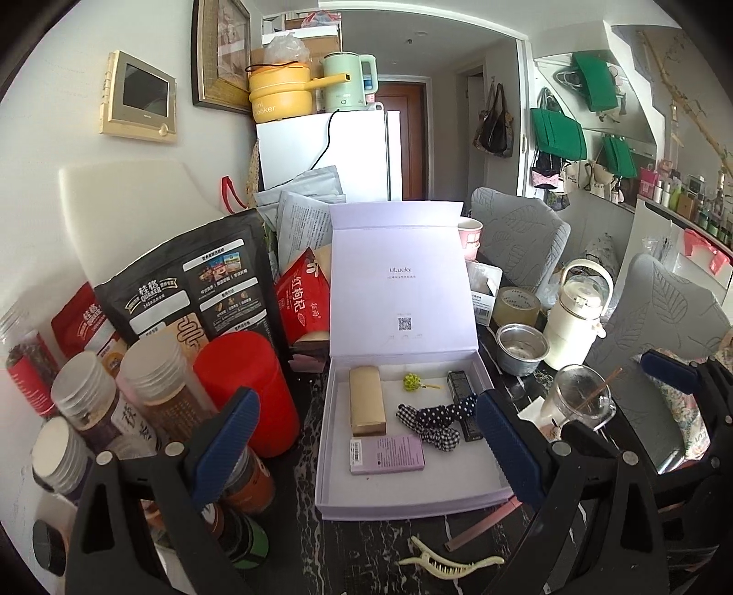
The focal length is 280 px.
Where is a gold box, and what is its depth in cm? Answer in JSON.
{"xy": [367, 401], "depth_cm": 35.7}
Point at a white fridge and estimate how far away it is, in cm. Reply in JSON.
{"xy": [358, 156], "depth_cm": 89.1}
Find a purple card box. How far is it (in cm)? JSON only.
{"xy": [386, 454], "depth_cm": 31.1}
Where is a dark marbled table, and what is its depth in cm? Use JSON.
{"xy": [367, 540], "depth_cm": 23.4}
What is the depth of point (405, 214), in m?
0.453
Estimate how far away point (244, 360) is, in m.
0.275
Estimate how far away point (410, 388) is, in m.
0.405
